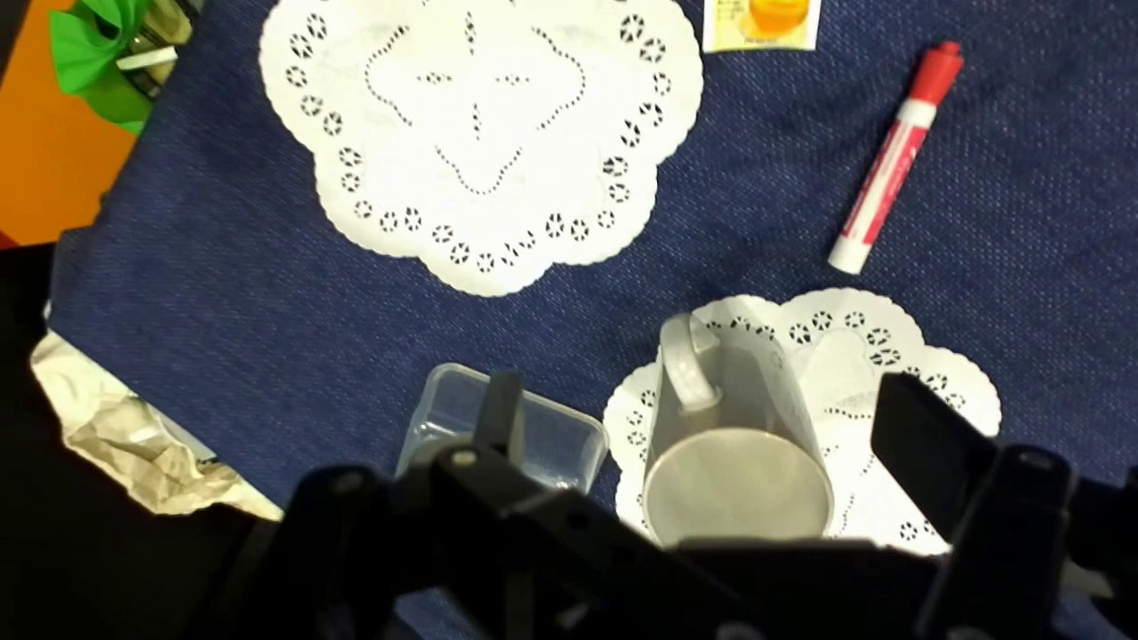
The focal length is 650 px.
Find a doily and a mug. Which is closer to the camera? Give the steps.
Doily: pixel (492, 114), depth ≈ 36.7 cm
Mug: pixel (736, 481), depth ≈ 28.8 cm
Depths: 28.8 < 36.7
Answer: mug
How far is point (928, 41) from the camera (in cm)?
32.5
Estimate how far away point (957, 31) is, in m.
0.32
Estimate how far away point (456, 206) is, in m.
0.39
